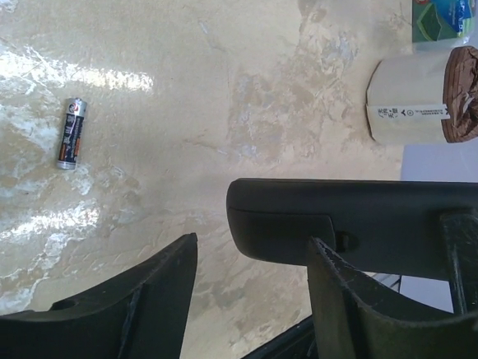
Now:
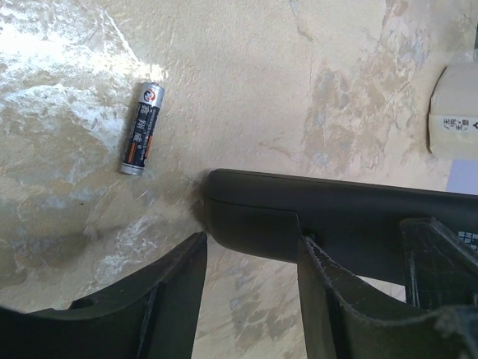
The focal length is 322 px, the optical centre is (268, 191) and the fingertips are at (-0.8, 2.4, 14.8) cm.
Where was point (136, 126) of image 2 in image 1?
[64, 132]
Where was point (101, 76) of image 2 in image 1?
[33, 96]
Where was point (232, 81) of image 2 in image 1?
[151, 91]
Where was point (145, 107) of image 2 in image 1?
[70, 117]
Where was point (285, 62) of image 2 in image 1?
[201, 72]
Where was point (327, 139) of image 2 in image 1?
[253, 133]
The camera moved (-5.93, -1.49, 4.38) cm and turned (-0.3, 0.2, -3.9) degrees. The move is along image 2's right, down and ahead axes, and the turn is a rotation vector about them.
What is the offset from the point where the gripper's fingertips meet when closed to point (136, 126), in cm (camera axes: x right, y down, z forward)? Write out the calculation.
Same point in image 1: (64, 132)
Lens distortion: small
Without the rotation = (64, 132) rotated by (0.3, -0.2, 3.9) degrees = (67, 116)
Disparity in x = 67 - 136 = -69 px
Pixels from centre = 67 - 268 = -201 px
Depth = (focal length * move right - pixels from centre * move ahead) / disparity = (322 * (-5.93) - (-201) * 4.38) / (-69) = (-1909.46 - (-880.38)) / (-69) = -1029.08 / (-69) = 14.9 cm
Right of the camera = (x - centre x) * depth / focal length = (136 - 268) * 14.9 / 322 = -6.1 cm
Down from the camera = (y - centre y) * depth / focal length = (126 - 191) * 14.9 / 322 = -3.0 cm
Offset = (right, down, depth) - fingertips = (-6.1, -3.0, 14.9) - (-0.8, 2.4, 14.8) = (-5.3, -5.4, 0.1) cm
Between the fingers? no
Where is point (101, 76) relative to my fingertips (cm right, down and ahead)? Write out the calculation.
Same point in image 1: (33, 96)
Lens distortion: small
Without the rotation = (33, 96) rotated by (0.3, -0.2, 3.9) degrees = (38, 78)
Disparity in x = 38 - 101 = -63 px
Pixels from centre = 38 - 268 = -230 px
Depth = (focal length * move right - pixels from centre * move ahead) / disparity = (322 * (-5.93) - (-230) * 4.38) / (-63) = (-1909.46 - (-1007.4)) / (-63) = -902.06 / (-63) = 14.3 cm
Right of the camera = (x - centre x) * depth / focal length = (101 - 268) * 14.3 / 322 = -7.4 cm
Down from the camera = (y - centre y) * depth / focal length = (76 - 191) * 14.3 / 322 = -5.1 cm
Offset = (right, down, depth) - fingertips = (-7.4, -5.1, 14.3) - (-0.8, 2.4, 14.8) = (-6.6, -7.5, -0.5) cm
Between the fingers? no
